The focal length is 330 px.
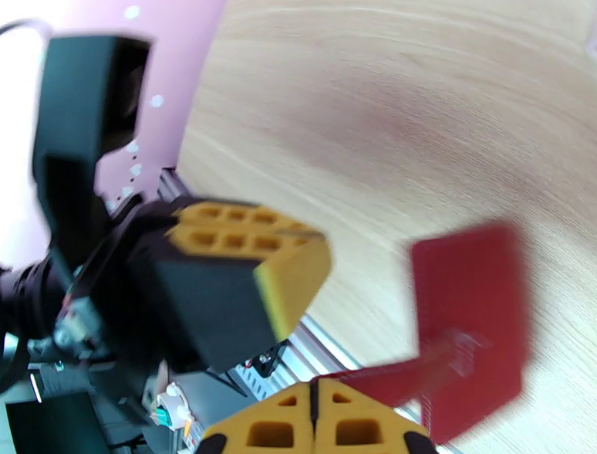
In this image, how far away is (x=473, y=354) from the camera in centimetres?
17.1

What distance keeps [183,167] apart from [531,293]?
48.9cm

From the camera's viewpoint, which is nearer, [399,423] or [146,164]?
[399,423]

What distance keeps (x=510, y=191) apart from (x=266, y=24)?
32.4cm

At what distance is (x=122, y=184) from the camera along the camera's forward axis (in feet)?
1.78

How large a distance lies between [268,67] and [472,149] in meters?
0.24

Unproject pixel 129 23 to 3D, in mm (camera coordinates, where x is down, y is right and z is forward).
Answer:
(-329, -278, 386)

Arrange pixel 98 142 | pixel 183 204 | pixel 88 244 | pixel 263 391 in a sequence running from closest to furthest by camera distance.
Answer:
1. pixel 98 142
2. pixel 88 244
3. pixel 183 204
4. pixel 263 391

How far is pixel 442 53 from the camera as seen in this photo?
189 mm

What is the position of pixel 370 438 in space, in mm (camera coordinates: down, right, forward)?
(54, 18, 68)

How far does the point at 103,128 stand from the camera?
8.5 centimetres

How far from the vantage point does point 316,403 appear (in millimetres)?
74

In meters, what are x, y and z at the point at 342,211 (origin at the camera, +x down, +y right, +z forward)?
(-0.013, 0.035, 0.264)

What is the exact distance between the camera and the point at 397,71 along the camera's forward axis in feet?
0.71

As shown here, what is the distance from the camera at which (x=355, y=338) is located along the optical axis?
25.8 cm

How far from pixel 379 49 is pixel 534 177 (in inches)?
6.12

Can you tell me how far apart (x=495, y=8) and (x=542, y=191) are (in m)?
0.13

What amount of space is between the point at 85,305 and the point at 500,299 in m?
0.21

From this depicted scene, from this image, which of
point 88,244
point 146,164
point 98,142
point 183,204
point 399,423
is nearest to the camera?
point 399,423

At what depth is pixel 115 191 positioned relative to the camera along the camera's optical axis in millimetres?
542

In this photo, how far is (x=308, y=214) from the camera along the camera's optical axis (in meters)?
0.29

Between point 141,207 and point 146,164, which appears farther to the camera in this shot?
point 146,164

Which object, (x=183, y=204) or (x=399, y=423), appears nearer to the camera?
(x=399, y=423)
